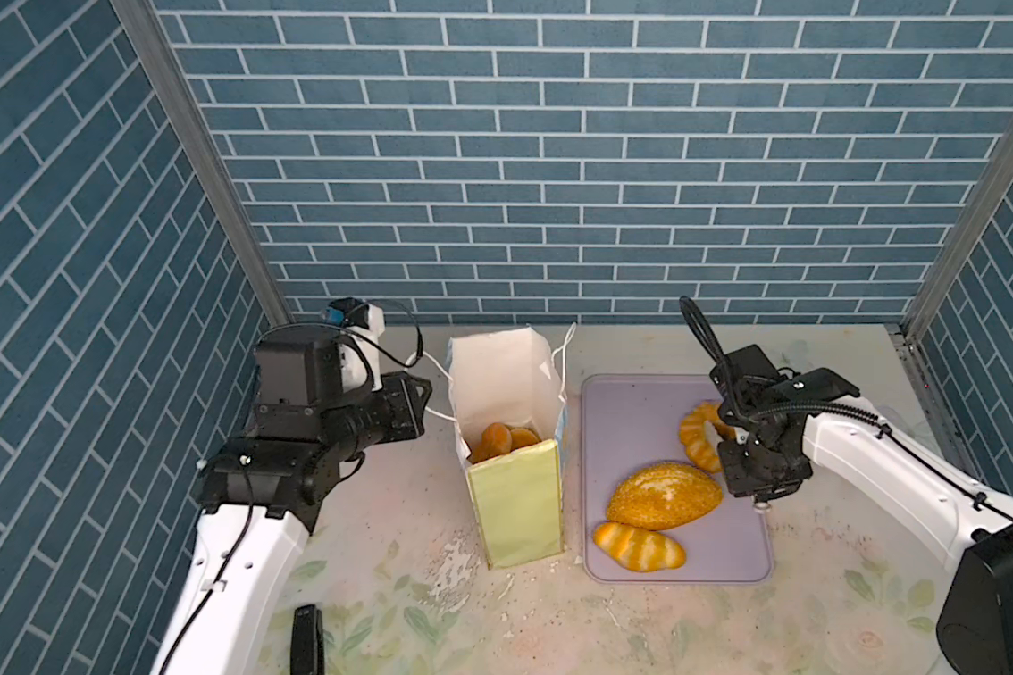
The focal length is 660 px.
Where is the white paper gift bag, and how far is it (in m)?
(514, 376), 0.940 m
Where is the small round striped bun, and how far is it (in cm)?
(503, 437), 98.1 cm
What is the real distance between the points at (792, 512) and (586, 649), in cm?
37.3
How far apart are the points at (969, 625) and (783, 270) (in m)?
0.804
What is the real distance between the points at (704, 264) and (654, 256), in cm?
9.3
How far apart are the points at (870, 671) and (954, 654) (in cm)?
36.6
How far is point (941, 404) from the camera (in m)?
1.199
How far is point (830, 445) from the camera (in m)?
0.602
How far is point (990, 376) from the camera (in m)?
1.065
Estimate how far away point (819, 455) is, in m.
0.614
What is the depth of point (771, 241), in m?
1.137
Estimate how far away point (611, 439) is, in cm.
106.8
